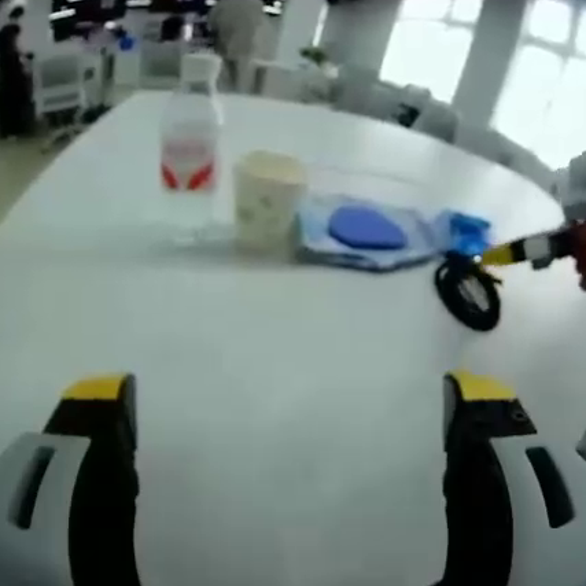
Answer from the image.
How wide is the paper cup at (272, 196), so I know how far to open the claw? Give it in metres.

0.056

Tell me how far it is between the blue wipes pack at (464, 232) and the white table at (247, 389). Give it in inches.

15.3

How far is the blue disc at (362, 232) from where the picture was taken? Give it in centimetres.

33.4

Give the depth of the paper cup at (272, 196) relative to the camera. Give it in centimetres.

25.0

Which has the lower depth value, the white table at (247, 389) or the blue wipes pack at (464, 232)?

white table

